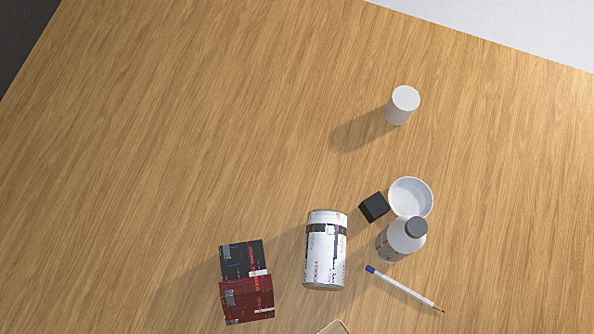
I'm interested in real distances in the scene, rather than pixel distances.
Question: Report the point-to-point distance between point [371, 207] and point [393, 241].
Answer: 10 cm.

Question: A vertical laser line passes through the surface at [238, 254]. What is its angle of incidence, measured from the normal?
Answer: 0 deg.

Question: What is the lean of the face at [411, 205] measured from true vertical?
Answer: 90 deg.

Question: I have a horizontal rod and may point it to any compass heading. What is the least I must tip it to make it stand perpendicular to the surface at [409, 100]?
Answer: 90 deg.

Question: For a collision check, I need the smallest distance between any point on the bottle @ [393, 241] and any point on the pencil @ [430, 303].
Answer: 2 cm.

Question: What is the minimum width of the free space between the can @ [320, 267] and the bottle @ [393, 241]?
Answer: 5 cm.

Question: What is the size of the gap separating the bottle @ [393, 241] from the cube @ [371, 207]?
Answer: 2 cm.

